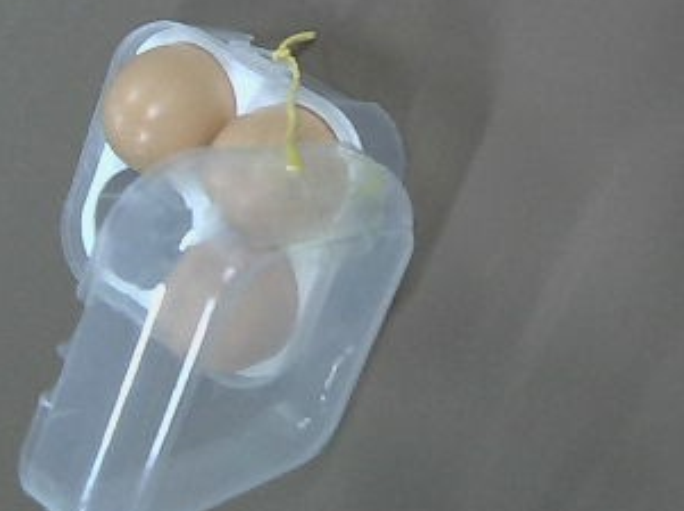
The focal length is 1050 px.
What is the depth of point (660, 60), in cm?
31.3
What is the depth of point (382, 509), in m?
0.368
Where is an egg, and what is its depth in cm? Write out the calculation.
Location: (171, 96)
Edge pixels: (104, 126), (227, 77)
Apparent size = sqrt((227 - 104)^2 + (126 - 77)^2) = 132 px
Actual size ≈ 4.1 cm
Depth = focal length * actual size / apparent size = 1050 * 4.1 / 132 = 32.6 cm
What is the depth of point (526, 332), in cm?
33.9
